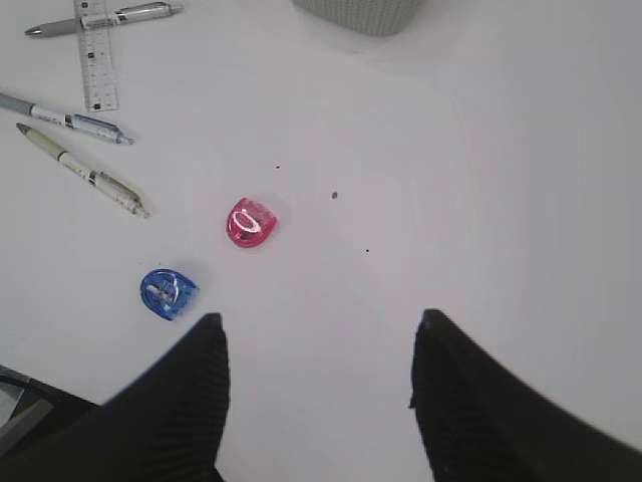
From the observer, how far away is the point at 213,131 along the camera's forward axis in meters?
0.459

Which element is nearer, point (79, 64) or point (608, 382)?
point (608, 382)

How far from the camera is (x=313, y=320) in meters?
0.423

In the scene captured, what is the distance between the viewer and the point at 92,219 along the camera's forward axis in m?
0.438

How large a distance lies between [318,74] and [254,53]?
6.5 cm

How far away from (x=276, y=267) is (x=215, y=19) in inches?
9.88

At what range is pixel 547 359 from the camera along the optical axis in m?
0.421

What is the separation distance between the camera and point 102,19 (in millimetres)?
474

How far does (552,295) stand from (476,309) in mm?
68

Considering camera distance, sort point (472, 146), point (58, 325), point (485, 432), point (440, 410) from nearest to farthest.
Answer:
point (485, 432) → point (440, 410) → point (58, 325) → point (472, 146)

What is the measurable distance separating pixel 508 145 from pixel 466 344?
404mm

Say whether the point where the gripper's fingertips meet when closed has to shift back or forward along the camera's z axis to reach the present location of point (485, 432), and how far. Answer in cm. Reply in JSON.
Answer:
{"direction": "back", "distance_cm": 4.6}

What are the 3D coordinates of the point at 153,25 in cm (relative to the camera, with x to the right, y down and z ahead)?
(-16.4, -19.0, 48.0)

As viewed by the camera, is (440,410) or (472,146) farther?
(472,146)

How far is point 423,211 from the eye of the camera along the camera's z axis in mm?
447

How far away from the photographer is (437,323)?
0.109m

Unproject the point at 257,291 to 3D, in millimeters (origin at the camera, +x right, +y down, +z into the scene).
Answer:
(-57, 61, 428)

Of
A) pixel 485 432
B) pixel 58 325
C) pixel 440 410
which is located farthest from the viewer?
pixel 58 325

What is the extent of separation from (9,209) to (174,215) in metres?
0.144

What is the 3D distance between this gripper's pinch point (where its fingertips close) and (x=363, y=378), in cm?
31.3

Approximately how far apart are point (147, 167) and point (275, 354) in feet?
0.668

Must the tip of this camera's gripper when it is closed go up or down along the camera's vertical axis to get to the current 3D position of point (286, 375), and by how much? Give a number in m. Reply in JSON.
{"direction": "down", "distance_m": 0.103}

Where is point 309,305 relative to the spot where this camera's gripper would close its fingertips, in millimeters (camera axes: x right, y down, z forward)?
(-11, 47, 305)

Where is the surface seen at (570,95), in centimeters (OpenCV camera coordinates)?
(23.7, -12.1, 47.6)

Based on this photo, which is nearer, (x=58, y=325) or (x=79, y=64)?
(x=58, y=325)

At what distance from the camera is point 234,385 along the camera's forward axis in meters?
0.411

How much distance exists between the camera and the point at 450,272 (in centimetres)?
43.6
